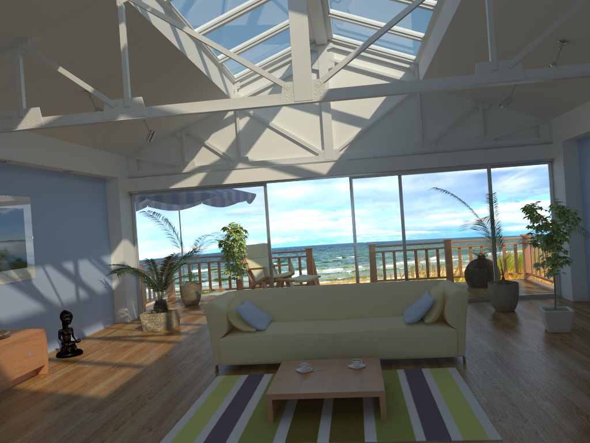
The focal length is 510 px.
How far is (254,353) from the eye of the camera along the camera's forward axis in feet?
15.4

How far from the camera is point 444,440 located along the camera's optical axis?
3.04m

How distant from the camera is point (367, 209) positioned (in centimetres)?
769

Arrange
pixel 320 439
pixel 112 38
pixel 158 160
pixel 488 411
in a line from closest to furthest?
pixel 320 439
pixel 488 411
pixel 112 38
pixel 158 160

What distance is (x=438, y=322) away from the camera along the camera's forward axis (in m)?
4.72

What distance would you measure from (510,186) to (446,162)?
3.29 feet

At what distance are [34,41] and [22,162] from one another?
1.88 meters

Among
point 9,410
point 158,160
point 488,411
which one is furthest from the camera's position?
point 158,160

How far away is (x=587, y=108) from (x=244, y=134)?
15.3ft

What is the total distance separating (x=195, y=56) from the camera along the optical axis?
5.97 m

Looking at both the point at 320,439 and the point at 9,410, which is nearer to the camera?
the point at 320,439

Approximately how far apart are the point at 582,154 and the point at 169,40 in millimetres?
5473

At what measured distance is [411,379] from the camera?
4149mm

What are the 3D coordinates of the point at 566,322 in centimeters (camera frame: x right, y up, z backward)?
(282, -105, -532)

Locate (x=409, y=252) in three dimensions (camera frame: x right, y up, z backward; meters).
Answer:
(1.71, -0.47, -7.62)

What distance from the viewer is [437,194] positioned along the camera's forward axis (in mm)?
7566

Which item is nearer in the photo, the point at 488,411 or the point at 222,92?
the point at 488,411

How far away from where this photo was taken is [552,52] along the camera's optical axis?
5121 mm

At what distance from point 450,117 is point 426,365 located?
4.29m

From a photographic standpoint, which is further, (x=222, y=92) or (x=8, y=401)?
(x=222, y=92)

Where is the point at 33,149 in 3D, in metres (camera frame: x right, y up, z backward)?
(-2.93, 0.81, -5.72)

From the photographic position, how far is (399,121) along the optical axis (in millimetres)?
7646

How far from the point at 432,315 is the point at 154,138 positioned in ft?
16.9
